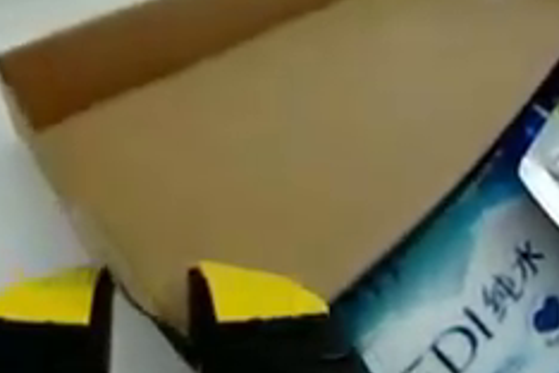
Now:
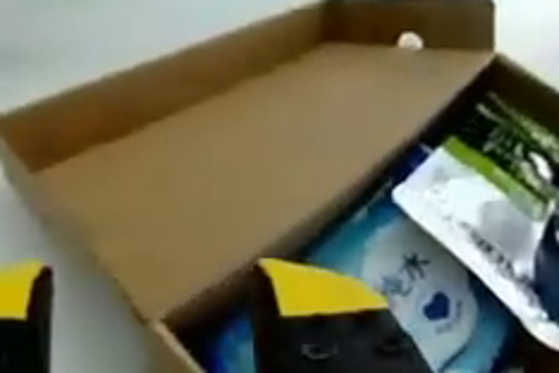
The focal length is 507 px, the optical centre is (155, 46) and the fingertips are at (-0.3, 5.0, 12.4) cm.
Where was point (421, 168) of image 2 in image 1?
[539, 137]
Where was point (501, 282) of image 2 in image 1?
out of view
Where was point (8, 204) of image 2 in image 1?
[20, 162]
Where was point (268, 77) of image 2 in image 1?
[334, 8]
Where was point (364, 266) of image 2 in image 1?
[470, 259]
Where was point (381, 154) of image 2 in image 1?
[492, 115]
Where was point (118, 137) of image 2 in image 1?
[153, 80]
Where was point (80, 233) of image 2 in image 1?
[99, 203]
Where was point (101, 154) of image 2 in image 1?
[133, 101]
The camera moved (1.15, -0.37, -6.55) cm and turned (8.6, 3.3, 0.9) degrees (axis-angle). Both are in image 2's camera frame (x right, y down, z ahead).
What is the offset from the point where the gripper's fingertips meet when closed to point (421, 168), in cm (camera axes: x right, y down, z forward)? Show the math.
In image 1: (539, 137)
Lens distortion: too large to triangulate
Depth ≈ 22.6 cm
Right of the camera ≈ 13.5 cm
Down from the camera ≈ 6.2 cm
From the fingertips = (right, down, depth) - fingertips = (13.5, 6.2, 22.6) - (-0.3, 5.0, 12.4) = (13.8, 1.2, 10.2) cm
Between the fingers? no
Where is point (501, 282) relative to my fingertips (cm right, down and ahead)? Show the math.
In image 1: out of view, so can't triangulate
Depth ≈ 16.6 cm
Right of the camera ≈ 15.2 cm
Down from the camera ≈ 10.3 cm
From the fingertips = (right, down, depth) - fingertips = (15.2, 10.3, 16.6) - (-0.3, 5.0, 12.4) = (15.5, 5.3, 4.2) cm
Between the fingers? no
